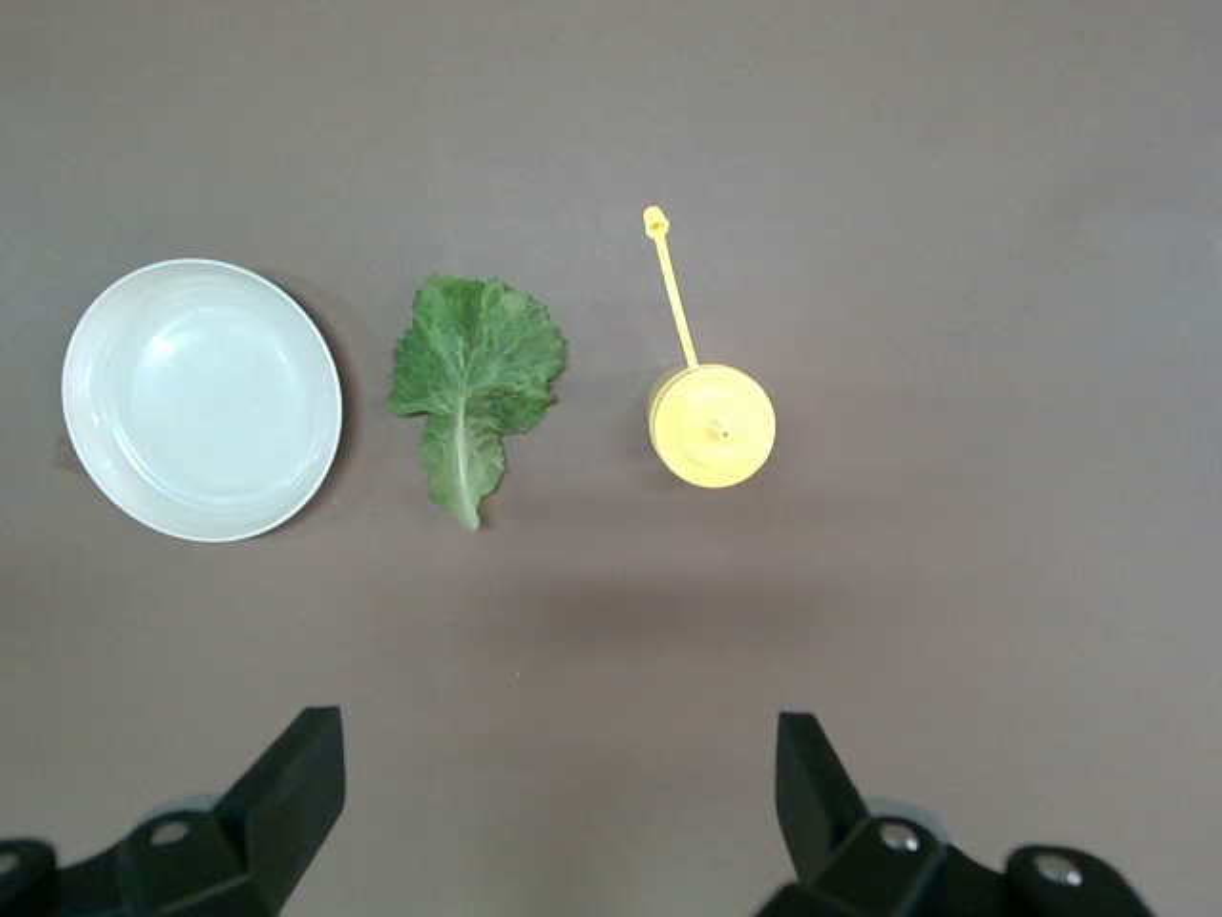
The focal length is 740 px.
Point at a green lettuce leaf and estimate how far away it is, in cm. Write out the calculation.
Location: (482, 348)
Opposite edges: (420, 457), (518, 290)
Size in the image = sqrt((518 - 420)^2 + (457 - 290)^2) = 194 px
Physical size: about 13.8 cm
Depth = focal length * physical size / size in the image = 740 * 13.8 / 194 = 52.6 cm
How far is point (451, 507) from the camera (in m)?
0.542
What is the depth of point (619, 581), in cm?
55.0
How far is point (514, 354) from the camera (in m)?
0.518
